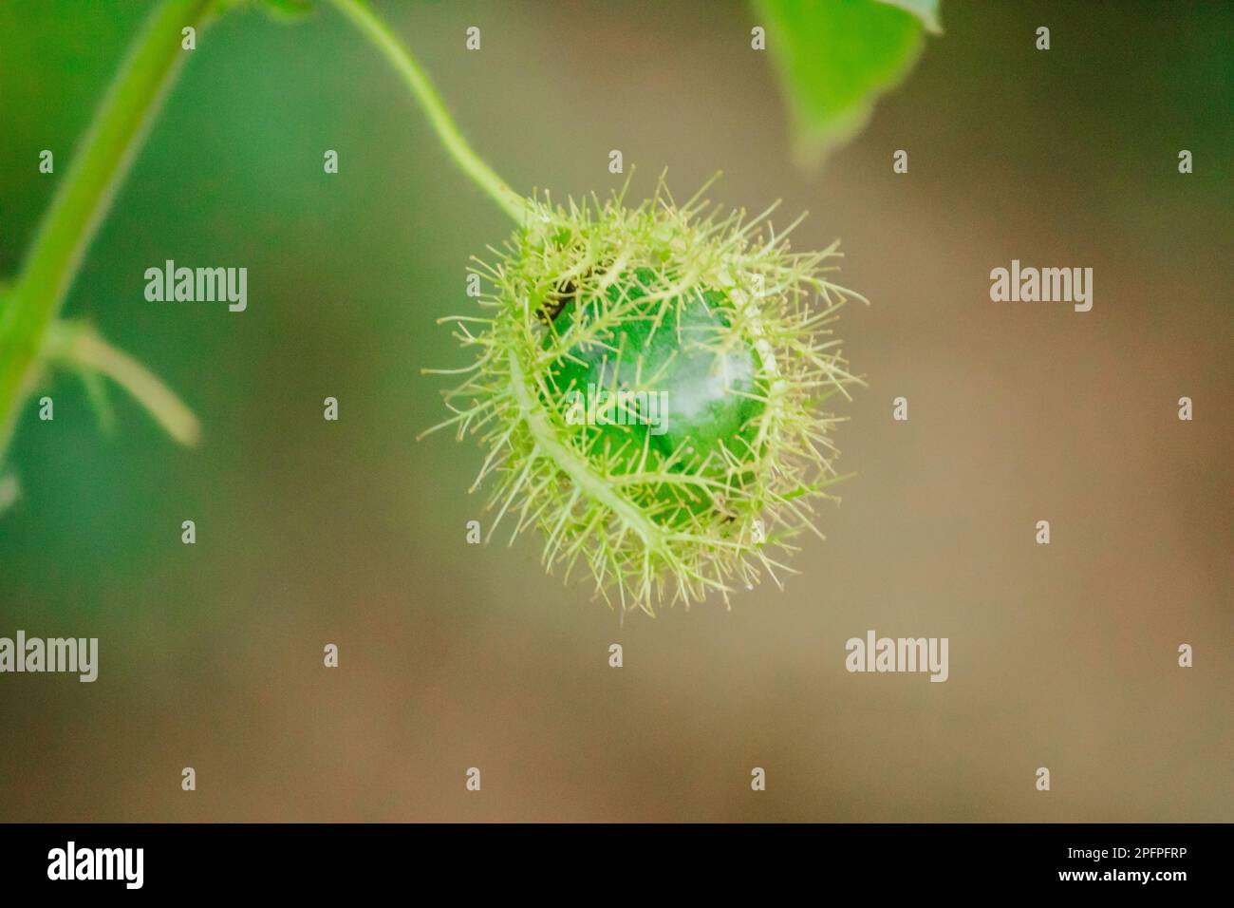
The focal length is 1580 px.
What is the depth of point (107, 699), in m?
0.17
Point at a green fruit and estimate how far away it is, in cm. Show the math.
Pixel: (659, 382)
Edge pixels: (560, 311), (751, 448)
Size in pixels = √((751 - 560)² + (448 - 311)²) = 235 px
Real size ≈ 1.7 cm
Distance = focal length × real size / size in pixels = 1580 × 1.7 / 235 = 11.4 cm
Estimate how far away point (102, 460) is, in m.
0.17
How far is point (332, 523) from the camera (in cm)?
17.3
